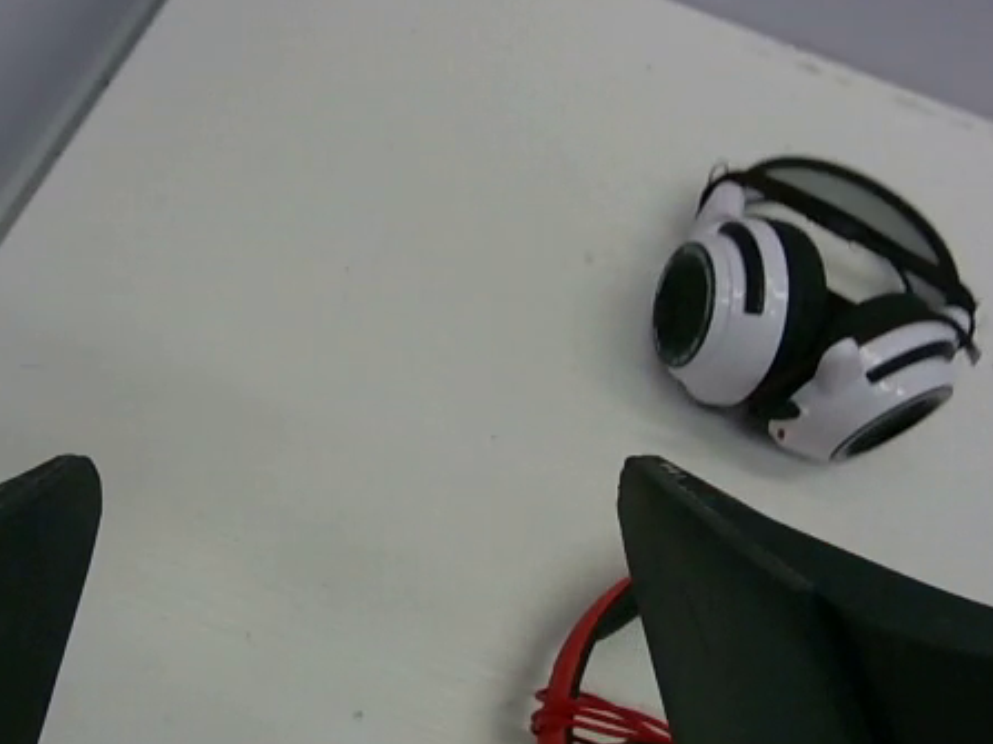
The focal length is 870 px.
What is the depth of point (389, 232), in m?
0.50
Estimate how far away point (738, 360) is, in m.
0.41
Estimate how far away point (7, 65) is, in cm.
47.9
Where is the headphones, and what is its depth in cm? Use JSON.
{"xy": [831, 374], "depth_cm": 39.3}
